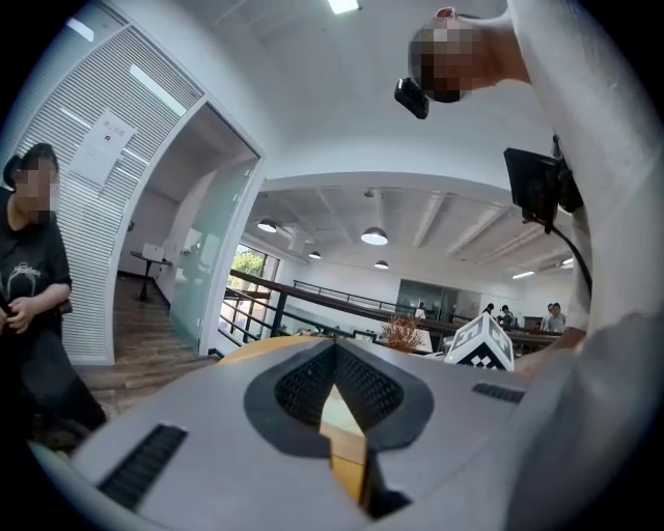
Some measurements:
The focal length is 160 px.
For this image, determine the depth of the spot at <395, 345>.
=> ~59 cm.
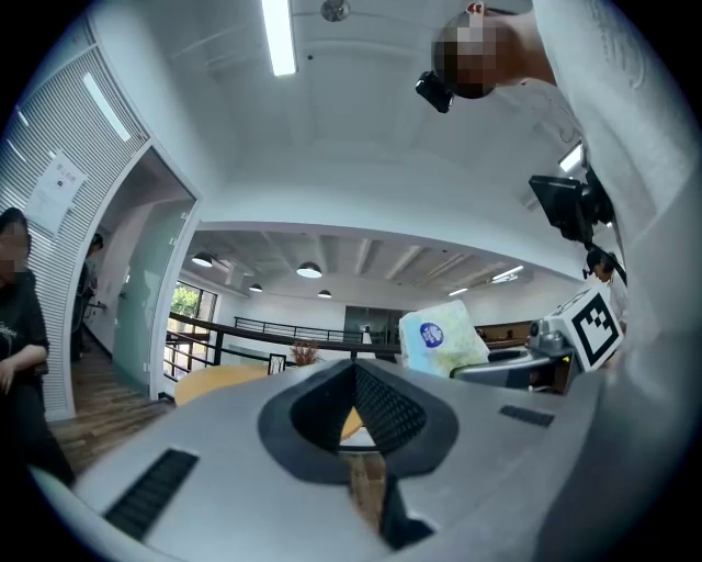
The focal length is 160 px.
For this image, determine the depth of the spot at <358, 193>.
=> ~167 cm.
